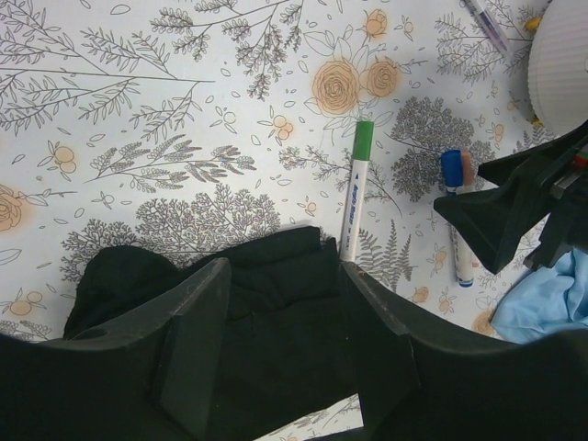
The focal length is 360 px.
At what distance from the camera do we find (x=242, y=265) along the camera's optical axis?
268 millimetres

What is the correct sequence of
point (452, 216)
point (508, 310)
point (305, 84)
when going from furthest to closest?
1. point (508, 310)
2. point (452, 216)
3. point (305, 84)

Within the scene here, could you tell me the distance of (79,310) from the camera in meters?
0.22

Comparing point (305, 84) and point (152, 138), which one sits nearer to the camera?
point (152, 138)

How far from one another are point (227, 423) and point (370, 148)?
25.7 cm

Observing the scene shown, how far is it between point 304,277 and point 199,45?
7.13 inches

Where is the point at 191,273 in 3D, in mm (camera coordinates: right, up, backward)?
(-67, -35, -252)

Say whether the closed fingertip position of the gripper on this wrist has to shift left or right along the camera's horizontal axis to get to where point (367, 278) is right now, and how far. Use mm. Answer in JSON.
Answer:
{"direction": "right", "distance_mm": 28}

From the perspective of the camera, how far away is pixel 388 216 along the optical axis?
32.2 cm

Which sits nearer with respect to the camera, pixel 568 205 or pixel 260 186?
pixel 568 205

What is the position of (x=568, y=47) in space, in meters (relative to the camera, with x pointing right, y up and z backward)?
(0.217, 0.136, -0.275)

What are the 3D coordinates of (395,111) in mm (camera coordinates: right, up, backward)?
(89, 92, -294)

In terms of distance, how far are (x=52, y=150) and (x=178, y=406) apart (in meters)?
0.20

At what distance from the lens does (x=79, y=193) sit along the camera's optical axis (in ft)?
0.75

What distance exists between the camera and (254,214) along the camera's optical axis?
275 mm

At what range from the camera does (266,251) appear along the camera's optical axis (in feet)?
0.90

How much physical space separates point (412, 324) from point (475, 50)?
0.31 meters

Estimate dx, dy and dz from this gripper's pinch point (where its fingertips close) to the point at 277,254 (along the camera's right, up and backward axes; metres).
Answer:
(-0.006, -0.006, -0.129)

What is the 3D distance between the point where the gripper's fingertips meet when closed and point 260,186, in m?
0.13

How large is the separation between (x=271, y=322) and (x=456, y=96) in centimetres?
24.9

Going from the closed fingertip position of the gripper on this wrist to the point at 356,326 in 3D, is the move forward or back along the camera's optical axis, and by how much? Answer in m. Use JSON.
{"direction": "back", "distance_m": 0.036}

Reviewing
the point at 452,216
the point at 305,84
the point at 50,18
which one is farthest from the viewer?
the point at 452,216

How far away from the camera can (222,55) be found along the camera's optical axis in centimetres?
23.6

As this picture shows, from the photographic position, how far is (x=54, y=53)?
205 mm

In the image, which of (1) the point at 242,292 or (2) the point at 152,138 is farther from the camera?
(1) the point at 242,292

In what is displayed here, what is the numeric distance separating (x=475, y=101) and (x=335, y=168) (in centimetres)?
14.9

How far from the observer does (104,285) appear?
8.77 inches
